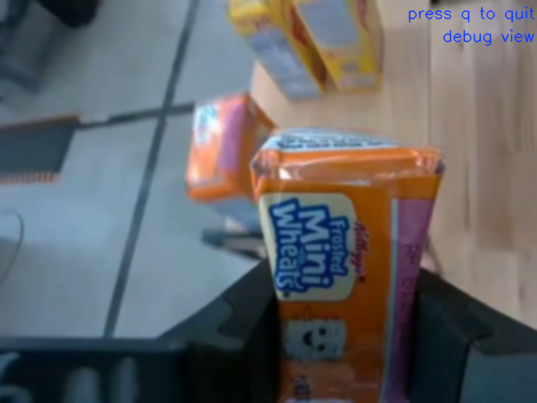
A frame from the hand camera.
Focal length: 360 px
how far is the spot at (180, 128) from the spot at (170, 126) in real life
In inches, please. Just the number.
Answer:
3.2
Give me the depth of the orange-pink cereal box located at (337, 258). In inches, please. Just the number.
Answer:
2.9
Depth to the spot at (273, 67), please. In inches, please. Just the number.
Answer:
13.3
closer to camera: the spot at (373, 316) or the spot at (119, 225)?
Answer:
spot at (373, 316)
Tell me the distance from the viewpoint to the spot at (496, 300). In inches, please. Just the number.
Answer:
14.0
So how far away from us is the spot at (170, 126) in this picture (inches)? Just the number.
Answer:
82.1
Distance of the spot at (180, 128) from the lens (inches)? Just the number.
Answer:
80.3
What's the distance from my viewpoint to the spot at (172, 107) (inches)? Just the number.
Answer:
84.3
